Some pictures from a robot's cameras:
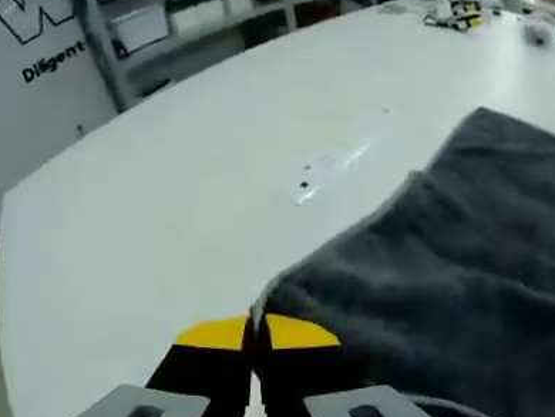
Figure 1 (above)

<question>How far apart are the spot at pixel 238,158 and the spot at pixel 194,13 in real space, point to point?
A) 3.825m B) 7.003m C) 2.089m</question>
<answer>C</answer>
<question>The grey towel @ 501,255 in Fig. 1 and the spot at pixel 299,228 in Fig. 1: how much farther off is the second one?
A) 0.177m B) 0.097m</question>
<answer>B</answer>
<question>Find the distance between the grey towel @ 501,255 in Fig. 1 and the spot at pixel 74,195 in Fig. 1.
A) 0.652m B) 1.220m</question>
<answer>A</answer>
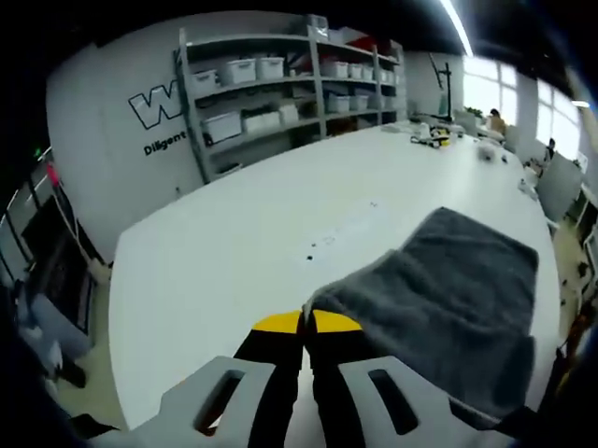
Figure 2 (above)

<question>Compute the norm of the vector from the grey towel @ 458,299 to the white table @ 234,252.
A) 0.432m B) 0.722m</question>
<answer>A</answer>
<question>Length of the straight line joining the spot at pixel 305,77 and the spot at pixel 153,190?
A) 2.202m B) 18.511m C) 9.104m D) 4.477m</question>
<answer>A</answer>
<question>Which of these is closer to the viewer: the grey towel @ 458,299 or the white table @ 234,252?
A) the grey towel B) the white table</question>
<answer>A</answer>
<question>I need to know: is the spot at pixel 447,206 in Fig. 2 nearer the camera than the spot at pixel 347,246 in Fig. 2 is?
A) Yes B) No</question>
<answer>B</answer>
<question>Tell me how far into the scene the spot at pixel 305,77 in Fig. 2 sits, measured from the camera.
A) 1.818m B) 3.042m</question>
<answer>A</answer>
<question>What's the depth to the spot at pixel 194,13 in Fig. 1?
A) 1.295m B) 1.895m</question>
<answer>B</answer>
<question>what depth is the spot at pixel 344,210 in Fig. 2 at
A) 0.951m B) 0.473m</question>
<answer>B</answer>
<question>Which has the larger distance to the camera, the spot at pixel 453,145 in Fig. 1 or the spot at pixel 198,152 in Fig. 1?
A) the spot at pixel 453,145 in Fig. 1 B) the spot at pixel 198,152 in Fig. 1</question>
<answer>B</answer>
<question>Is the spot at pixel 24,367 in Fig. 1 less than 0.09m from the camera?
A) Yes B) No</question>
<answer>B</answer>
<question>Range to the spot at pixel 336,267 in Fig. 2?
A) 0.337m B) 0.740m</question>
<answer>A</answer>
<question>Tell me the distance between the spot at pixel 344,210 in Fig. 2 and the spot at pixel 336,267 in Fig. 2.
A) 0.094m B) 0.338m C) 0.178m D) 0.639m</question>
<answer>C</answer>
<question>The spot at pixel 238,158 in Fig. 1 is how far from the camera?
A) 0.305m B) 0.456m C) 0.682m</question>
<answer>B</answer>
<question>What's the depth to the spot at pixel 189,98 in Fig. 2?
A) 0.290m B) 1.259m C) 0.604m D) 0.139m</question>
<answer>B</answer>
